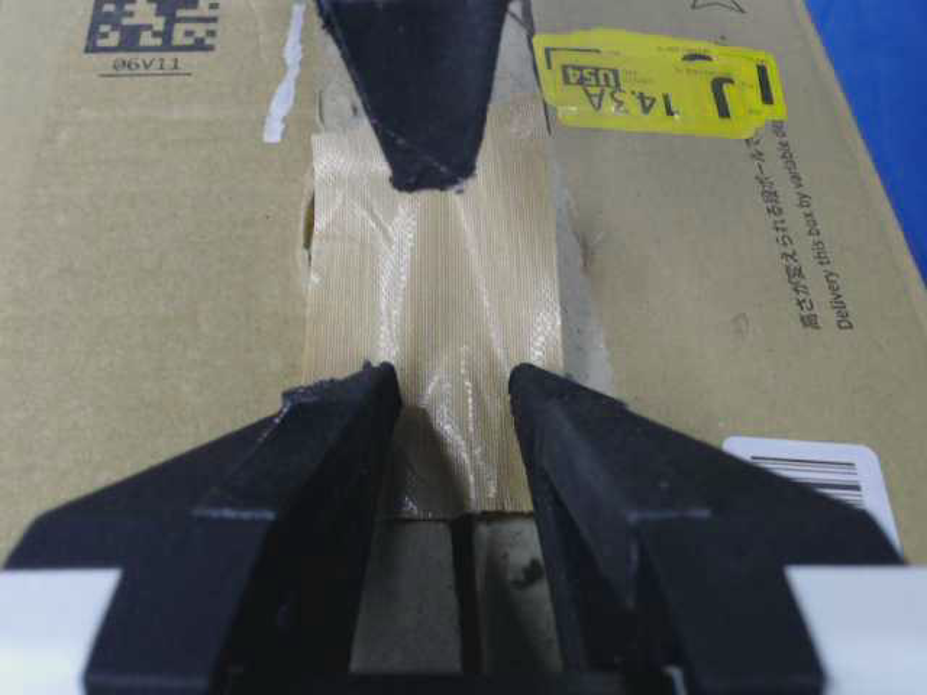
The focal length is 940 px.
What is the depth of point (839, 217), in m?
0.212
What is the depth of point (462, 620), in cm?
15.7
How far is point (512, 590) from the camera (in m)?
0.160
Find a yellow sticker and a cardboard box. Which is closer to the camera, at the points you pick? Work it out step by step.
Yellow sticker: at (606, 78), depth ≈ 22.4 cm
Cardboard box: at (706, 310), depth ≈ 19.4 cm
Depths: 19.4 < 22.4
Answer: cardboard box
